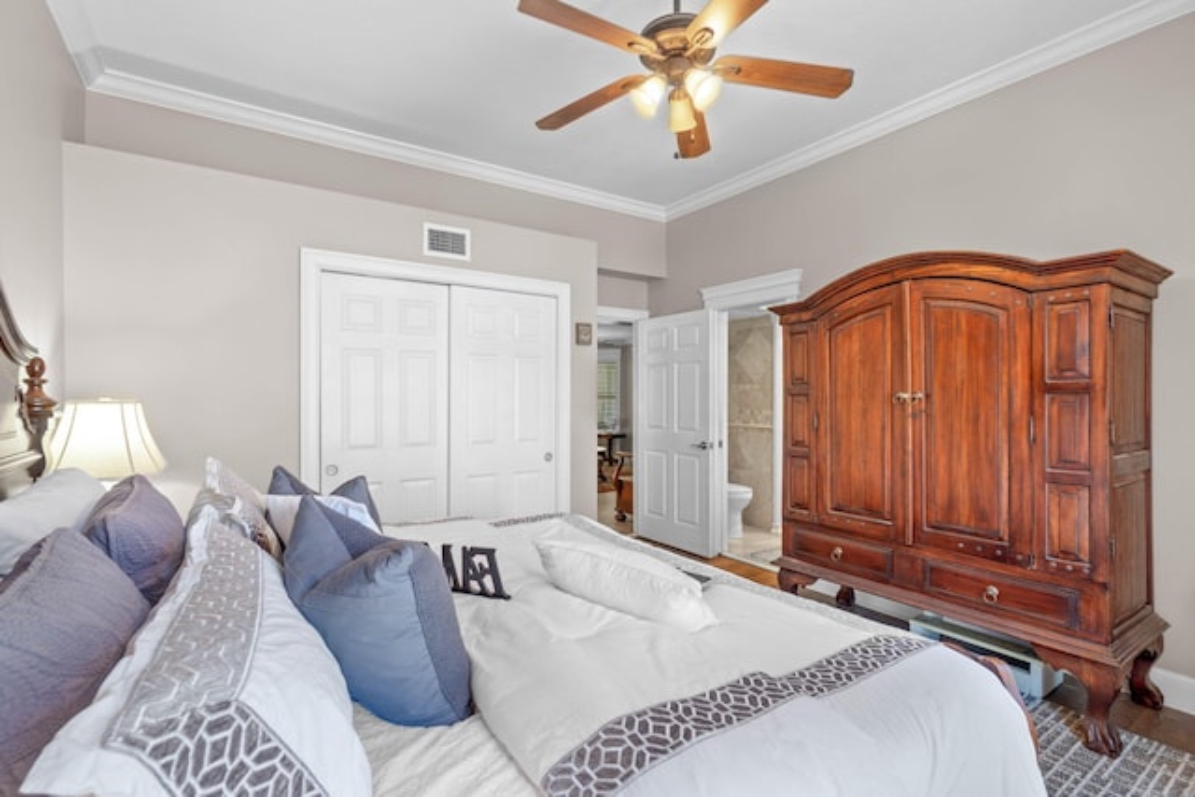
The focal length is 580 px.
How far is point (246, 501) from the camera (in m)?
1.500
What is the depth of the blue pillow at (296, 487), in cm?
192.6
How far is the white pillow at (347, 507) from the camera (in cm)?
161.2
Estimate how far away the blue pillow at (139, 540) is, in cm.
105.9
